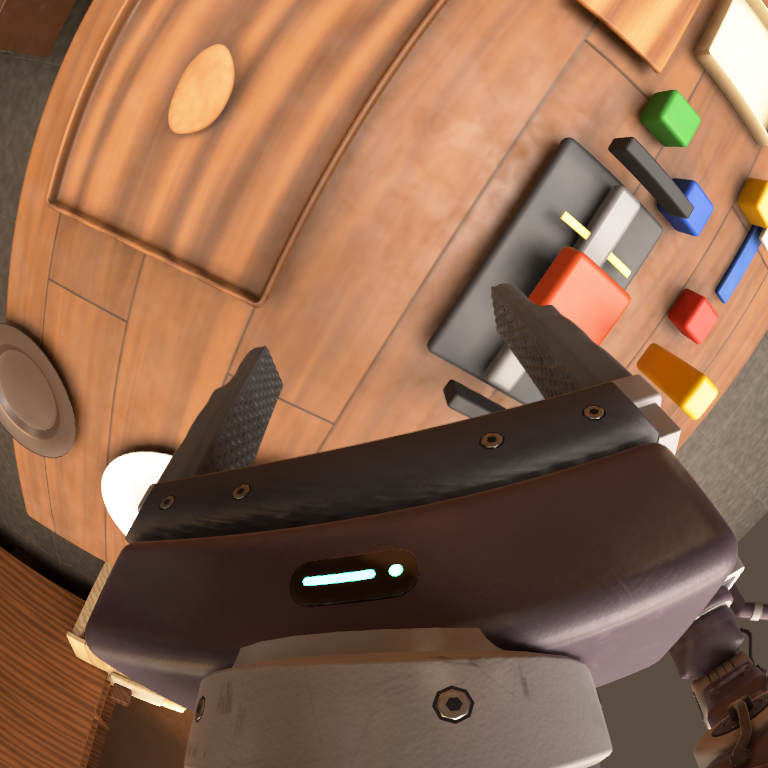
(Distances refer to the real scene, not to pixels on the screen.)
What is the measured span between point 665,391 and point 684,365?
0.076 ft

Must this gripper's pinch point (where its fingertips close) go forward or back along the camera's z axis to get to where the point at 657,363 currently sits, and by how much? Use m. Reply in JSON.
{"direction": "forward", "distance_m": 0.064}

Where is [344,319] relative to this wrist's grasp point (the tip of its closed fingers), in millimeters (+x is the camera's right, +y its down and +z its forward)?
(-36, -39, 181)

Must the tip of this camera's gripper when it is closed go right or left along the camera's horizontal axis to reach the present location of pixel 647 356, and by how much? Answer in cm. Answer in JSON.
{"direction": "right", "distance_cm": 21.8}

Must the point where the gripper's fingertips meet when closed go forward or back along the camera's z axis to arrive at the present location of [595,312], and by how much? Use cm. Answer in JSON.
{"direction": "forward", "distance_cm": 8.8}

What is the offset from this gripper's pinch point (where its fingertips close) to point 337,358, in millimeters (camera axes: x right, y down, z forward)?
(-45, -3, 201)

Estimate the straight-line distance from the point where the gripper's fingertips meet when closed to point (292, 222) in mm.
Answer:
192

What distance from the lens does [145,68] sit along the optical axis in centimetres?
22.6

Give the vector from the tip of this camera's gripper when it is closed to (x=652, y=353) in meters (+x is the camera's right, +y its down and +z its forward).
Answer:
(0.219, -0.002, 0.079)

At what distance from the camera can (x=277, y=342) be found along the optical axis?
0.375 m

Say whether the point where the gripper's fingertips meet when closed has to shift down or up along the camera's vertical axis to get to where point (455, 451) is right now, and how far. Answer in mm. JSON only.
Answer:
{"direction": "down", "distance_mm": 34}

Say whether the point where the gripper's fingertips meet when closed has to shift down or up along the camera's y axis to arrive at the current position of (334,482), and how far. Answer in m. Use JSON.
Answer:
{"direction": "down", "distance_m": 0.041}

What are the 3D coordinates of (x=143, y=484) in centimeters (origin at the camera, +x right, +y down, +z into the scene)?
(-34.0, 14.2, 46.5)

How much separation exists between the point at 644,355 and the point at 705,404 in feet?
0.306

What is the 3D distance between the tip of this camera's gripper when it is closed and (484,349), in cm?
19.5

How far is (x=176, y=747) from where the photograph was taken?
226.8cm

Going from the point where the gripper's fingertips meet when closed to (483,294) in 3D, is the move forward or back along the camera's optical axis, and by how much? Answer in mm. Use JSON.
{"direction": "forward", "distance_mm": 144}

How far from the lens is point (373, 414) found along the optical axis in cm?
41.9

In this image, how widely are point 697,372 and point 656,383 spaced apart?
4.6 cm

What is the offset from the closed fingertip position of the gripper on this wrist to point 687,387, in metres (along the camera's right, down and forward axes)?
(0.196, 0.025, 0.013)
